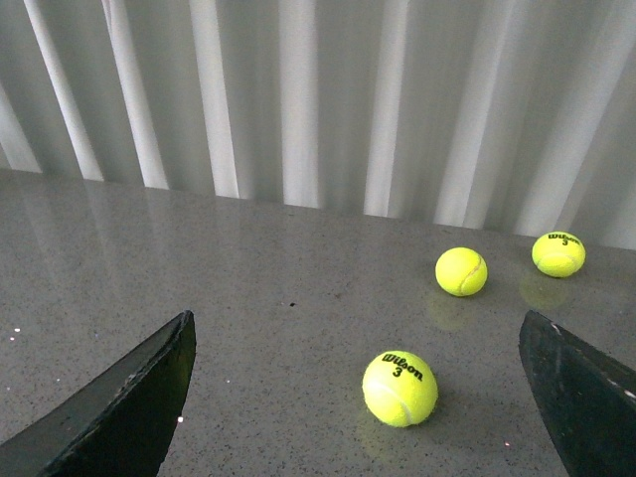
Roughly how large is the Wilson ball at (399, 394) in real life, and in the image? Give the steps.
True size ≈ 6.7 cm
Edges: (399, 351), (399, 426)
Size in pixels = 426 - 351 = 75 px
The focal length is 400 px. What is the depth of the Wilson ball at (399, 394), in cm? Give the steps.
Distance from the camera = focal length · true size / size in pixels = 400 · 6.7 / 75 = 35.7 cm
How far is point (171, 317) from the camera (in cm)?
49.4
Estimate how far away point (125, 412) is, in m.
0.07
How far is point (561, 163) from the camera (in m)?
0.63
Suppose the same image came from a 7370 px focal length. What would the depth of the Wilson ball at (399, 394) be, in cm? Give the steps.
Distance from the camera = focal length · true size / size in pixels = 7370 · 6.7 / 75 = 658.4 cm
